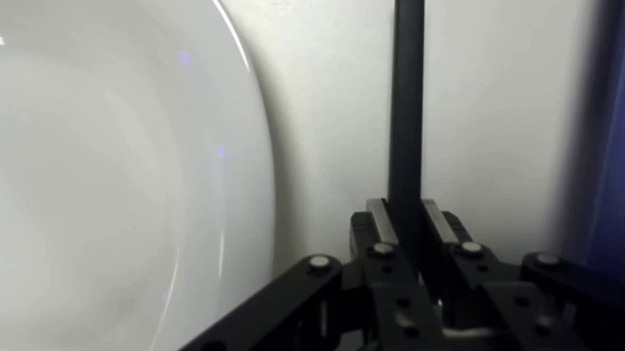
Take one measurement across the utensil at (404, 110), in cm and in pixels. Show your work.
Physical size ≈ 1.2 cm
Endpoints: (390, 110), (422, 111)
Size in pixels = √((422 − 390)² + (111 − 110)²) = 32 px
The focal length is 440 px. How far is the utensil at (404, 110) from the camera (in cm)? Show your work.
Distance = focal length × physical size ÷ size in pixels = 440 × 1.2 ÷ 32 = 16.5 cm
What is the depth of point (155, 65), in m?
0.16
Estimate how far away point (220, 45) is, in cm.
15.1
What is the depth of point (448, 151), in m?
0.17
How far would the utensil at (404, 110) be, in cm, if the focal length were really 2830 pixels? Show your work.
Distance = focal length × physical size ÷ size in pixels = 2830 × 1.2 ÷ 32 = 106.1 cm
